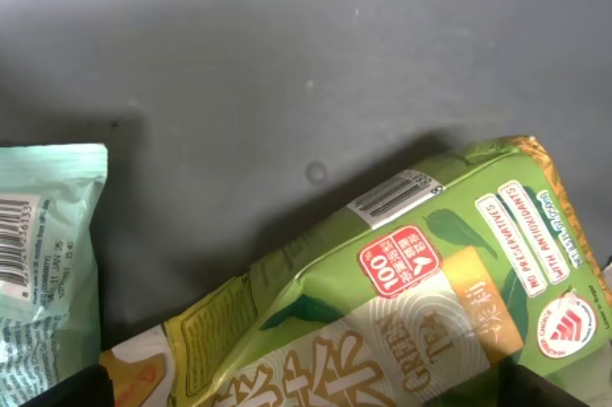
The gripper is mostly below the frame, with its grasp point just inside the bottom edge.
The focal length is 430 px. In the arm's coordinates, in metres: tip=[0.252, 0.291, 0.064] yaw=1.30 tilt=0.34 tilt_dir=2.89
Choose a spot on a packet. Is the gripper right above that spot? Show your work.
Packet: at (343, 344)
Where the gripper would land: (293, 389)
Gap right in the picture ≈ 0.012 m
Gap up in the picture ≈ 0.010 m
Picture right, in the arm's axes = (cos(yaw), sin(yaw)) = (cos(1.30), sin(1.30)) = (0.267, 0.964)
Picture up, in the arm's axes = (-sin(yaw), cos(yaw)) = (-0.964, 0.267)
Move = gap right * picture right + gap up * picture up = 0.012 * (0.267, 0.964) + 0.010 * (-0.964, 0.267) = (-0.006, 0.014) m
New position = tip + move = (0.252, 0.291) + (-0.006, 0.014) = (0.246, 0.305) m
Distance to move = sqrt((-0.006)^2 + 0.014^2) = 0.015 m
Lined up (within 0.02 m)? 0.015 < 0.02, so yes
